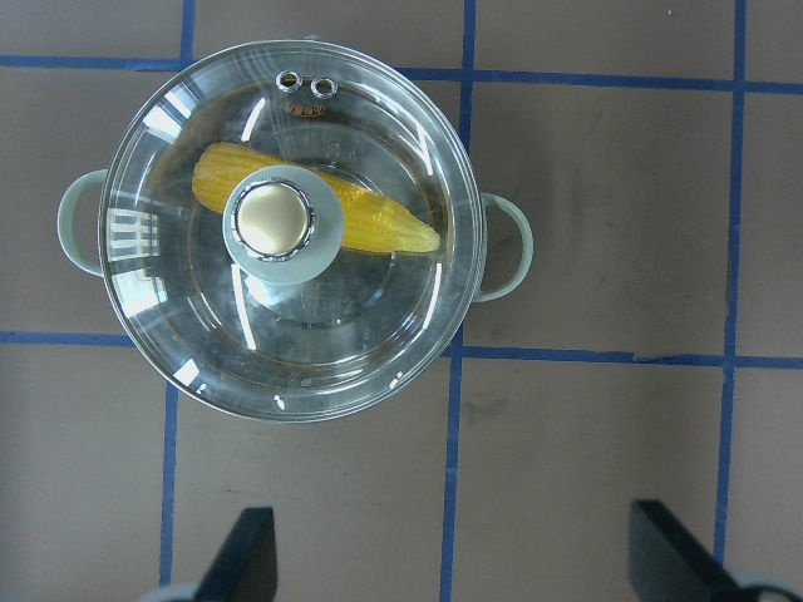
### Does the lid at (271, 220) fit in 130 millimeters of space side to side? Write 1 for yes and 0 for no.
0

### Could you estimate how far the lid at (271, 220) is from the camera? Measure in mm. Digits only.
305

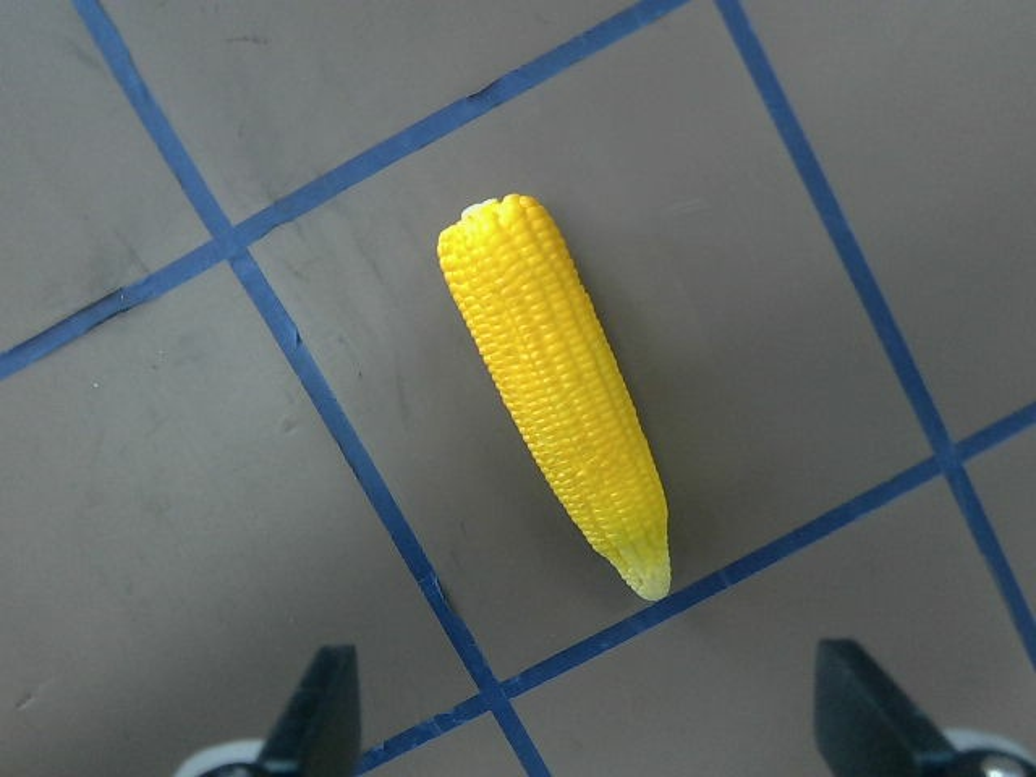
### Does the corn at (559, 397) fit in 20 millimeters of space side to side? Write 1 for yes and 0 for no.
0

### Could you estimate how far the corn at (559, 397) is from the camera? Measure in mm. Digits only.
297

